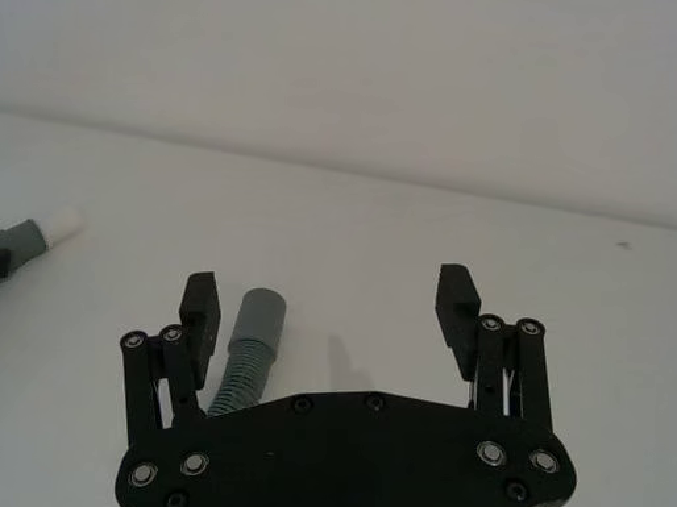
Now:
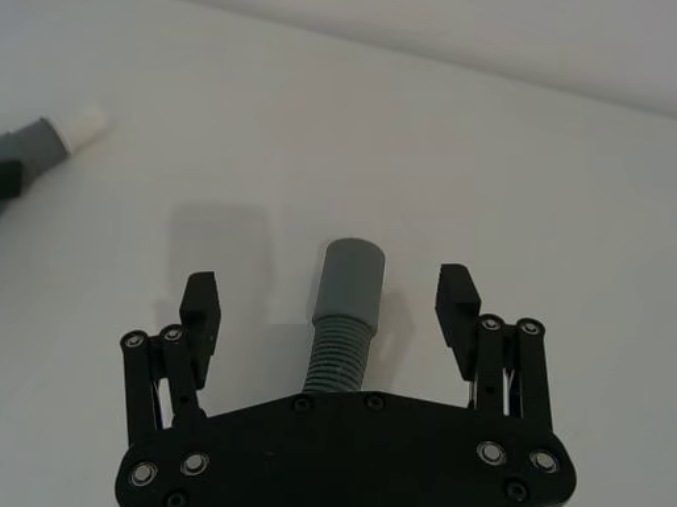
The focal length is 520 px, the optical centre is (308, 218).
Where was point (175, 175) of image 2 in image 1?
[134, 260]
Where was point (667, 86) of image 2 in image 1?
[513, 181]
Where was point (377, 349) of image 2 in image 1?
[289, 380]
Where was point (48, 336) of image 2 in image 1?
[23, 382]
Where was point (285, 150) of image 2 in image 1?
[221, 240]
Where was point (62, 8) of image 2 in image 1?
[49, 143]
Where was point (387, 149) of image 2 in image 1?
[302, 235]
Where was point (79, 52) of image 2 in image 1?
[61, 174]
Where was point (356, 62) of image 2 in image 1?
[280, 175]
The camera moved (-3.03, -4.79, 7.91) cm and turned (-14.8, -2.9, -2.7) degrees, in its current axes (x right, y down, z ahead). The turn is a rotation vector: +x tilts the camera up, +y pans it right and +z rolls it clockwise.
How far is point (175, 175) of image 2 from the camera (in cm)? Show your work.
Same point in image 1: (134, 260)
Lens distortion: small
With the camera's turn undone = (134, 260) rotated by (14.8, 2.9, 2.7) degrees = (162, 117)
Disparity in y = 117 - 175 = -58 px
Pixels from centre = 117 - 218 = -101 px
Depth = (focal length * move down - pixels from centre * move ahead) / disparity = (520 * (-4.79) - (-101) * 7.91) / (-58) = (-2490.8 - (-798.91)) / (-58) = -1691.89 / (-58) = 29.2 cm
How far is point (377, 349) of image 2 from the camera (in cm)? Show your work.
Same point in image 1: (289, 380)
Lens distortion: small
With the camera's turn undone = (289, 380) rotated by (14.8, 2.9, 2.7) degrees = (312, 240)
Disparity in y = 240 - 349 = -109 px
Pixels from centre = 240 - 218 = 22 px
Depth = (focal length * move down - pixels from centre * move ahead) / disparity = (520 * (-4.79) - 22 * 7.91) / (-109) = (-2490.8 - 174.02) / (-109) = -2664.82 / (-109) = 24.4 cm
